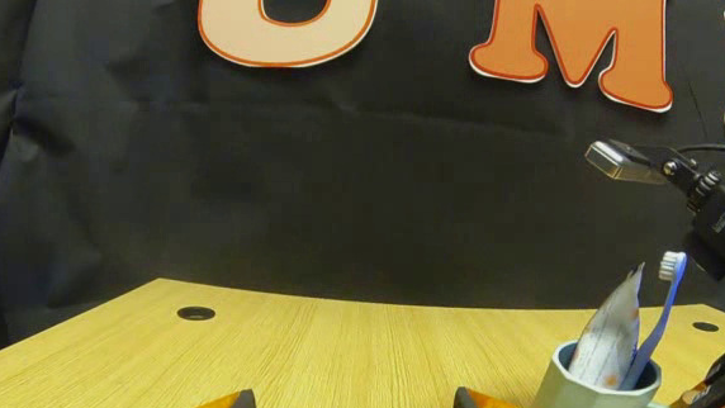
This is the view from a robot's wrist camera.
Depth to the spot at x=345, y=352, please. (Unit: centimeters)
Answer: 45.3 centimeters.
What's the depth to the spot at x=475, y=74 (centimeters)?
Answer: 54.8 centimeters.
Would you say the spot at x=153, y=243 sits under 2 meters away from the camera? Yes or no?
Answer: Yes.
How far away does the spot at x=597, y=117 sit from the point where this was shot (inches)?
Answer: 21.9 inches.
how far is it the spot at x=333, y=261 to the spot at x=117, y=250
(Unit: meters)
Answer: 0.379 meters.
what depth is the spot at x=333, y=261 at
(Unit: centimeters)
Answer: 63.2 centimeters.
